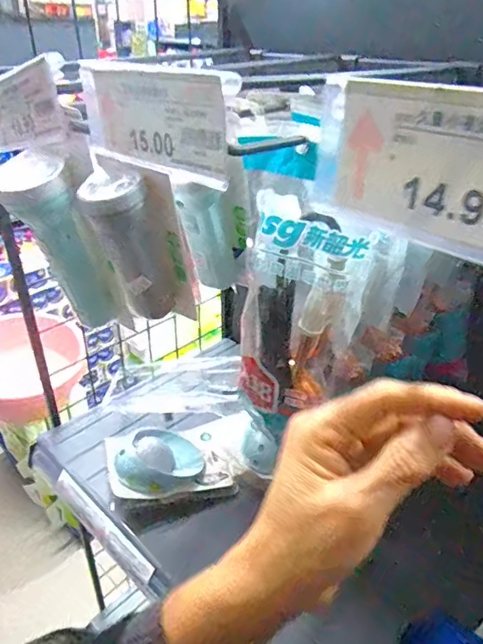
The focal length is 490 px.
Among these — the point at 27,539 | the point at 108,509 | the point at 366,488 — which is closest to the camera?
the point at 366,488

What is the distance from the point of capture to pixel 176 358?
2.503 ft

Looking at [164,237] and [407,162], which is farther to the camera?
[164,237]

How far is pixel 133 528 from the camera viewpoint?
519 mm

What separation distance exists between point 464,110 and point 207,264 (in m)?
0.334

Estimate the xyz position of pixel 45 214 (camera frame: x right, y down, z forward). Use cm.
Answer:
(-17.5, -9.5, 43.3)

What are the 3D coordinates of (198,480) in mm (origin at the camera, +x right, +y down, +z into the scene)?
(-49, 179, 551)

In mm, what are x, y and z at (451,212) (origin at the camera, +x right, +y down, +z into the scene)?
(59, -31, 138)

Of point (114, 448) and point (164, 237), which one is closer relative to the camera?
point (164, 237)

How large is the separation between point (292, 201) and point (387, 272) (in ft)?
0.299

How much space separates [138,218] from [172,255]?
0.046 m

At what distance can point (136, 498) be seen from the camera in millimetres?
530

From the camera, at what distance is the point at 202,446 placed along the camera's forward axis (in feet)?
1.953

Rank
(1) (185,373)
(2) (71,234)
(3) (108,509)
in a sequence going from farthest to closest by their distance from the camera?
(1) (185,373), (3) (108,509), (2) (71,234)

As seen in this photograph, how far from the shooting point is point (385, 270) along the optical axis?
1.177 feet

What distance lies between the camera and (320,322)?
0.333m

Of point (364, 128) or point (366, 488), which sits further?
point (366, 488)

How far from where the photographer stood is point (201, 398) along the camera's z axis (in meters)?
0.697

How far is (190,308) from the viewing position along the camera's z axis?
431mm

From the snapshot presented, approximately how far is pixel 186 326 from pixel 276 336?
0.420 meters

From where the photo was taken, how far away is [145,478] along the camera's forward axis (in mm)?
540

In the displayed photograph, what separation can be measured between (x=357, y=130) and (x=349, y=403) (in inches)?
5.21

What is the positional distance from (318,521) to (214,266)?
11.06 inches
